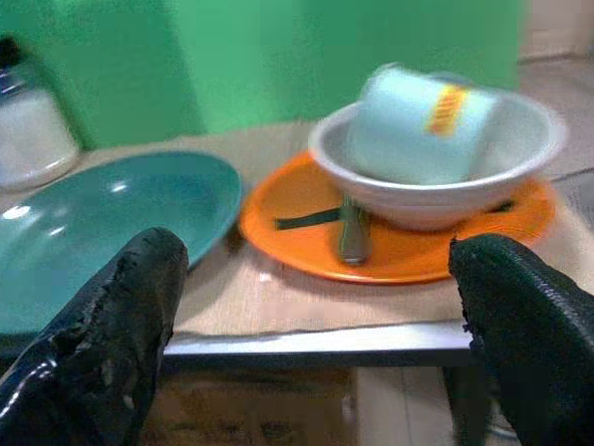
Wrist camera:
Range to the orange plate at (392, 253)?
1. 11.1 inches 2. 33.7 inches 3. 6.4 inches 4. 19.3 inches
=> 1
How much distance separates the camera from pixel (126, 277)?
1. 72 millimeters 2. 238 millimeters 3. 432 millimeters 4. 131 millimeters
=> 1
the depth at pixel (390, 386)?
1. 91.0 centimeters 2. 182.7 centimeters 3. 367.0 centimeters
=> 1
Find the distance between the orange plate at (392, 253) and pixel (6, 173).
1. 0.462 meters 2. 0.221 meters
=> 1
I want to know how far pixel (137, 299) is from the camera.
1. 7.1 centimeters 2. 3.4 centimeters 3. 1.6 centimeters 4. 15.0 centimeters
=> 1
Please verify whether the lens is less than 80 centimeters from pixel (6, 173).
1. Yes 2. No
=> 1
